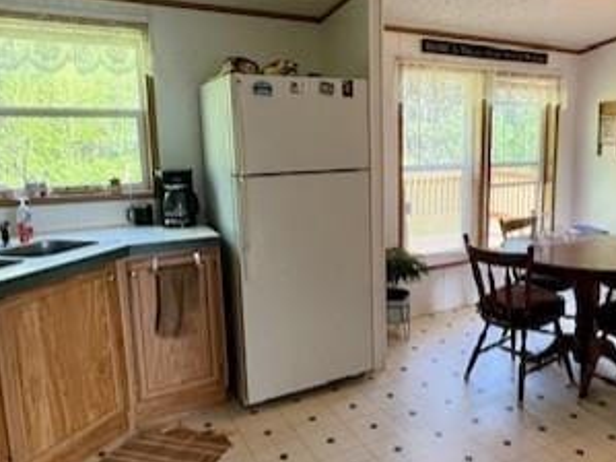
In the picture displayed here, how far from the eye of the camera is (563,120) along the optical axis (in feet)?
14.2

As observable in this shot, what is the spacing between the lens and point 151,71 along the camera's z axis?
321cm

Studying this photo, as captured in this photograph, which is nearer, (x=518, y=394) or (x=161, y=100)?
(x=518, y=394)

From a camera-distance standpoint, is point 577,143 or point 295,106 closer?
point 295,106

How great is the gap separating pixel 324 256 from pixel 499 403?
4.10 feet

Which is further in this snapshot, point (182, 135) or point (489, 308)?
point (182, 135)

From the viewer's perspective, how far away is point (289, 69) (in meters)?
2.86

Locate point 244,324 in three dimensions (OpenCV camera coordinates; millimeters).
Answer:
(-289, 475, 2806)

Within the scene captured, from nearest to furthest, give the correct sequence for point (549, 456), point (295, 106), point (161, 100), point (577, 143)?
point (549, 456)
point (295, 106)
point (161, 100)
point (577, 143)

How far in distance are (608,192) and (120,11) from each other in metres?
3.87

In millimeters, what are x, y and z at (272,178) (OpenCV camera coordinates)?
(-143, -268, 2686)

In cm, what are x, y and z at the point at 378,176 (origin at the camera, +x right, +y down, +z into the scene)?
(42, -31, 292)

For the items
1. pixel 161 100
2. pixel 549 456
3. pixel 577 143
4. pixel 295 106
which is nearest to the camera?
pixel 549 456

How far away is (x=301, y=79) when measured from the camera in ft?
8.68

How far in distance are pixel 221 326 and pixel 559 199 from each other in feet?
10.7

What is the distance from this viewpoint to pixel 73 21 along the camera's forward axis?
10.00 ft

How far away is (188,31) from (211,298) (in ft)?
5.17

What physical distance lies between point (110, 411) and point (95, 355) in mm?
294

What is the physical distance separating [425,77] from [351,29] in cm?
96

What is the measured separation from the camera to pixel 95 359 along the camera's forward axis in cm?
260

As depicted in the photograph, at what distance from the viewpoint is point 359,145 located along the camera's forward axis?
282 centimetres

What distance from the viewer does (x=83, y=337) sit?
2.53 m

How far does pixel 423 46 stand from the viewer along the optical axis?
3691 mm
